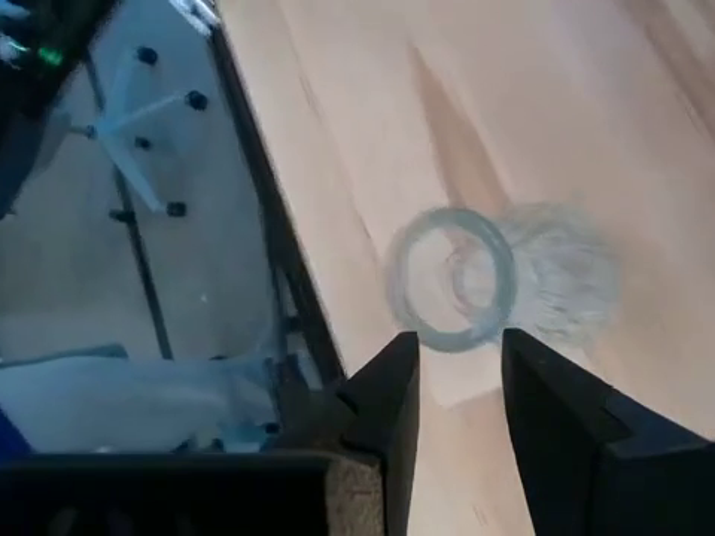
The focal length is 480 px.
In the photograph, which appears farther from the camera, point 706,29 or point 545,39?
point 545,39

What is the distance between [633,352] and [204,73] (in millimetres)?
1891

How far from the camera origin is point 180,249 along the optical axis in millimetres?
1892

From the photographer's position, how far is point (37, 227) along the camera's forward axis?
268.8 centimetres

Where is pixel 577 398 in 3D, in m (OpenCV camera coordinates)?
(0.033, 0.019, 0.068)

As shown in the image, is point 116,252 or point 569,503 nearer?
point 569,503

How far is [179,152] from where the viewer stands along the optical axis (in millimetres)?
1901

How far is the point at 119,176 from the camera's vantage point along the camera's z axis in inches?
85.68

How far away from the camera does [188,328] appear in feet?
6.10

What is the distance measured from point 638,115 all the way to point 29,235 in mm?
3150

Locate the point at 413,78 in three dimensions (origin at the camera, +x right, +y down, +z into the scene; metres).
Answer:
(0.032, -0.105, 0.266)

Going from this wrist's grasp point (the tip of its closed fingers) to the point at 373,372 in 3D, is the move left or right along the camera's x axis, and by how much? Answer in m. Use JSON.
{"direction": "left", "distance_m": 0.021}

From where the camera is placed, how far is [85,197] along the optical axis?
7.790ft

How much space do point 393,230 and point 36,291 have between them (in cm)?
294.0

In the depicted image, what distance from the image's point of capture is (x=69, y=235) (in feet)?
8.09

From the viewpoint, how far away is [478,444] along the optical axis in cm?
23.9

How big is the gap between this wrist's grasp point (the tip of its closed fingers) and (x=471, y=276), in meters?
0.13

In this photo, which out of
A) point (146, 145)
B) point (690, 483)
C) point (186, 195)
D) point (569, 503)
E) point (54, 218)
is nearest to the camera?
point (690, 483)

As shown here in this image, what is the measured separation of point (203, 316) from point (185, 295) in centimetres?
13.4

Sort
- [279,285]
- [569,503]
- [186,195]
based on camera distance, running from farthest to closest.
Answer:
[186,195], [279,285], [569,503]

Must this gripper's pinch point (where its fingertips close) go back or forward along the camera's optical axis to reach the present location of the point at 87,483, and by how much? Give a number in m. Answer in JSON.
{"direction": "back", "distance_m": 0.069}

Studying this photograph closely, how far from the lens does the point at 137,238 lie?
208.7 centimetres

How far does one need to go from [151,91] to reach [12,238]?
4.856 ft

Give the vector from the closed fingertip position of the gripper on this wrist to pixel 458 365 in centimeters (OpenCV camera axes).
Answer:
(2.9, 3.2, 14.0)

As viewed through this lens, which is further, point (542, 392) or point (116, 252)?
point (116, 252)

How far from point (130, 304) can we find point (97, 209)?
1.652 ft

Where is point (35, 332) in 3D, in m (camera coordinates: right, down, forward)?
(-1.654, 0.337, 2.700)
